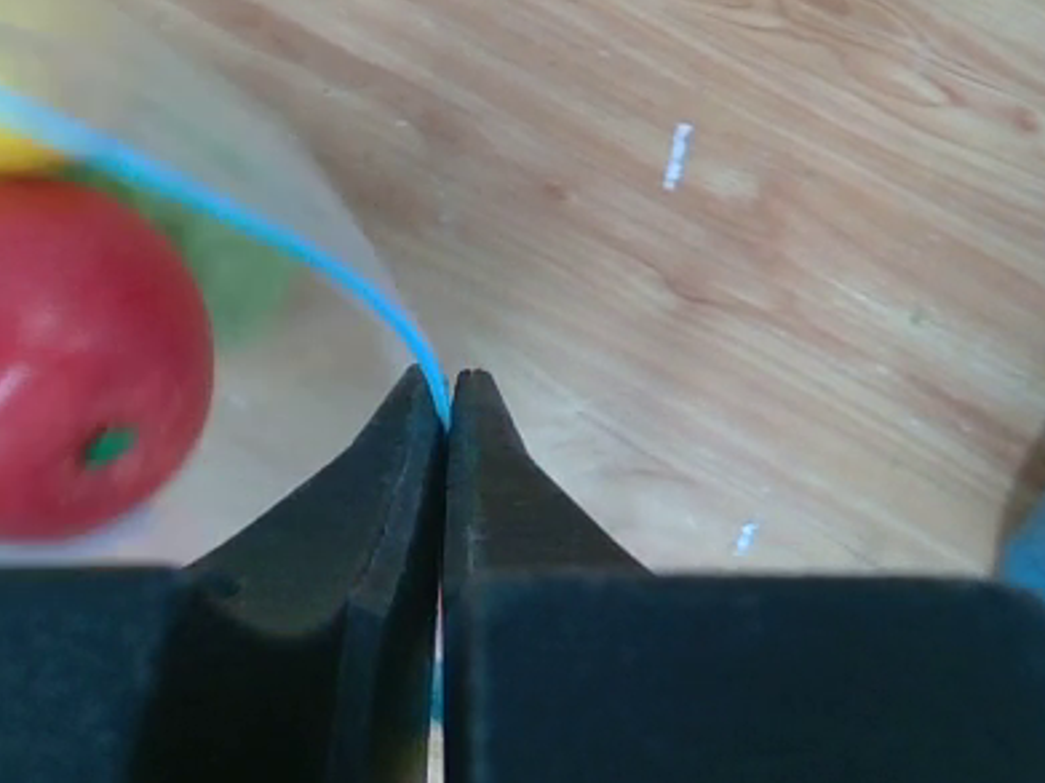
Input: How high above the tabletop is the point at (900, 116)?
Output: 0.0 inches
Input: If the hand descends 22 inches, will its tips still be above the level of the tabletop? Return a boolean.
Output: false
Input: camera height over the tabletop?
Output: 15.0 inches
